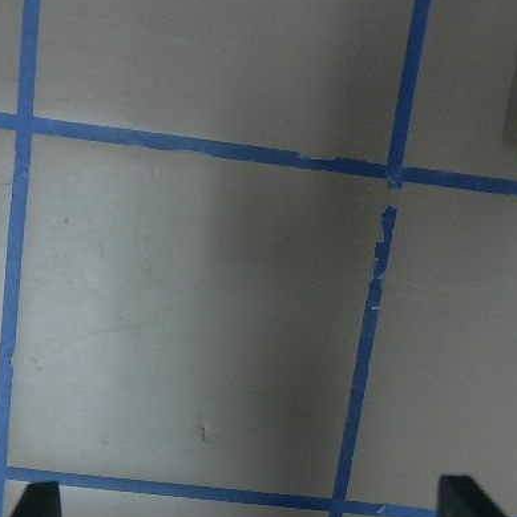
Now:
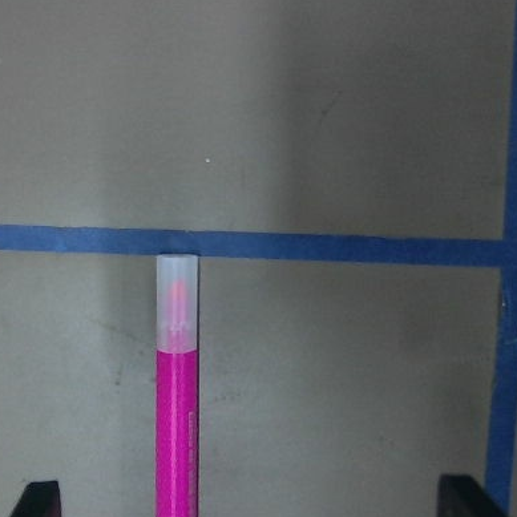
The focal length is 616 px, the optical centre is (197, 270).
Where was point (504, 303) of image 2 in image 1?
[17, 152]
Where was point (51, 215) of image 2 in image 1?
out of view
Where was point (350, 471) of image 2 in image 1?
out of view
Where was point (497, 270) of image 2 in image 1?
[14, 132]
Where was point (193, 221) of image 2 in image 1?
out of view
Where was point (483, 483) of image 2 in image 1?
[5, 259]
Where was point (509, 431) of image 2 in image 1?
[20, 228]
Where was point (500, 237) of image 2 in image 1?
[15, 112]
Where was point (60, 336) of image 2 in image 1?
out of view
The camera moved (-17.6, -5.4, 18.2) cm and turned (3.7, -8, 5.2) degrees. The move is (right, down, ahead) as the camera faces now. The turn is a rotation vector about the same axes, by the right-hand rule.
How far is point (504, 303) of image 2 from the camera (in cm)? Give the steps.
In image 1: (17, 152)
Lens distortion: small
Corrected for the turn = (17, 152) rotated by (-3.7, 8, -5.2) degrees = (101, 208)
Disparity in x = 101 - 504 = -403 px
Pixels from centre = 101 - 197 = -96 px
Depth = (focal length * move right - pixels from centre * move ahead) / disparity = (616 * (-17.6) - (-96) * 18.2) / (-403) = (-10841.6 - (-1747.2)) / (-403) = -9094.4 / (-403) = 22.6 cm
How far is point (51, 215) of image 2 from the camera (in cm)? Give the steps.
In image 1: out of view, so can't triangulate
Depth: about 23.7 cm
